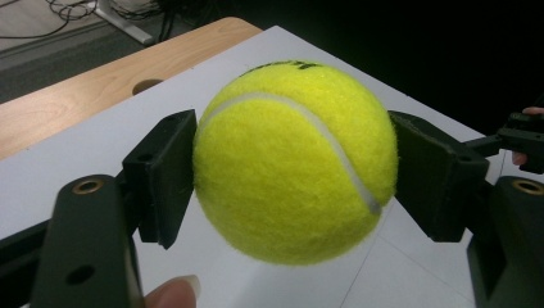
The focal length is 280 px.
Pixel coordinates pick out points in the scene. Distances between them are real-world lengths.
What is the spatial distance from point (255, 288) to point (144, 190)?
165mm

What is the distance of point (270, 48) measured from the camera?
1.434 ft

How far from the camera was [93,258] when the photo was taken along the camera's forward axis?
53 mm

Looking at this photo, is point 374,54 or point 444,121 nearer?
point 444,121

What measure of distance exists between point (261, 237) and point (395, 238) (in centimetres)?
21.9

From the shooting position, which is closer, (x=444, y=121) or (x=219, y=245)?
(x=219, y=245)

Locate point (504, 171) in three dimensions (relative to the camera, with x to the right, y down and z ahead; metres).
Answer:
(0.293, 0.022, 0.347)

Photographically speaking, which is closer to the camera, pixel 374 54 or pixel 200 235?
pixel 200 235

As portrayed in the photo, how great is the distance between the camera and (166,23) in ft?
5.629

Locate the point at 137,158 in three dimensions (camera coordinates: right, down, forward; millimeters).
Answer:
(-37, 1, 77)

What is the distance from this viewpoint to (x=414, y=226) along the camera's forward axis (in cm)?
27.5

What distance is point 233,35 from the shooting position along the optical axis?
1.594ft

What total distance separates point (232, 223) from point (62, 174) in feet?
0.762

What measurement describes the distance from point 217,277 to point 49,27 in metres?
1.900

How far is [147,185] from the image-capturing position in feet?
0.249

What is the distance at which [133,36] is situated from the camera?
1.522 meters

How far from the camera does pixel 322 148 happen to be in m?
0.077

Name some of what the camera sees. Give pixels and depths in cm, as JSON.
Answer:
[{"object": "fuzzy yellow-green tennis ball", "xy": [292, 159], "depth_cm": 7.8}]
